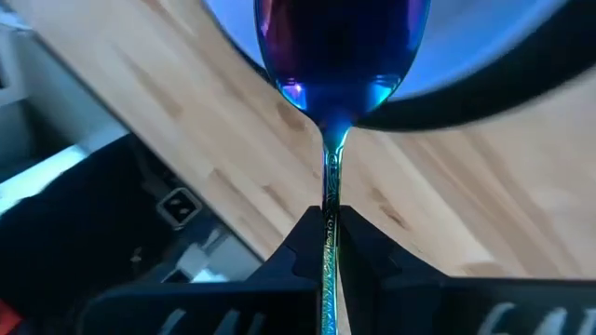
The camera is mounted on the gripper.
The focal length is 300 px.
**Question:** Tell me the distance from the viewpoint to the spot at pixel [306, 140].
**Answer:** roughly 10.9in

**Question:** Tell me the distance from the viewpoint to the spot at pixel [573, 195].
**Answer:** roughly 7.5in

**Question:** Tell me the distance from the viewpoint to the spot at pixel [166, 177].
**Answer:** roughly 17.7in

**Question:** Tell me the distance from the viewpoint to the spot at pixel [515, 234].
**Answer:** roughly 8.9in

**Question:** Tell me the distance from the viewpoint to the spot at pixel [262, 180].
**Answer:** roughly 13.7in

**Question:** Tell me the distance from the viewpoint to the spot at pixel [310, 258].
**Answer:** roughly 2.7in

